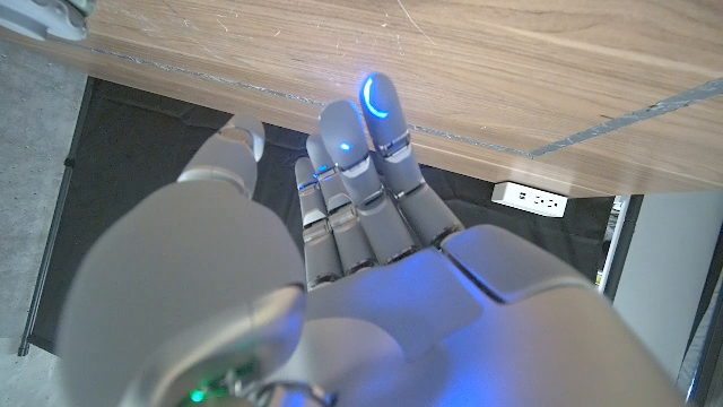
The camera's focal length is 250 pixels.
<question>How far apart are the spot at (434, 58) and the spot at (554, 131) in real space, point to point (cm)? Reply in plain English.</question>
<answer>The spot at (434, 58) and the spot at (554, 131) are 19 centimetres apart.</answer>
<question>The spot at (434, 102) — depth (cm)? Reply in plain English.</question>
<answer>The spot at (434, 102) has a depth from the camera of 32 centimetres.</answer>
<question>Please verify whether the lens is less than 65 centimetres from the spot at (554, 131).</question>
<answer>Yep</answer>
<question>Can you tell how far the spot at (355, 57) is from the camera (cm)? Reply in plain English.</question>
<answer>The depth of the spot at (355, 57) is 27 centimetres.</answer>
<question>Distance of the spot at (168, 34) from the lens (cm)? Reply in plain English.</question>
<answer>Relative to the camera, the spot at (168, 34) sits at a depth of 35 centimetres.</answer>
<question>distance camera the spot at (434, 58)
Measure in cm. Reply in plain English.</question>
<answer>The z-distance from the camera to the spot at (434, 58) is 24 centimetres.</answer>
